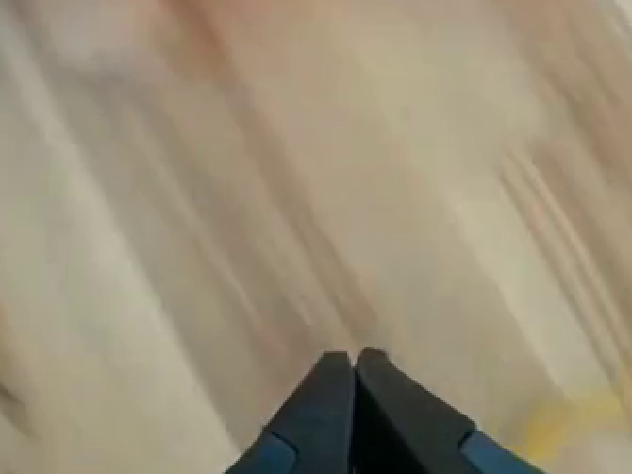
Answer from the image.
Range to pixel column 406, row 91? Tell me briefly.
19.1 centimeters, roughly.
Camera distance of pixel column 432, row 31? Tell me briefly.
I'd say 19.4 centimeters.
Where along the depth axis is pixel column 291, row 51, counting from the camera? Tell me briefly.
Somewhere near 19.3 centimeters.
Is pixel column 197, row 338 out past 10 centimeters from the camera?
Yes.
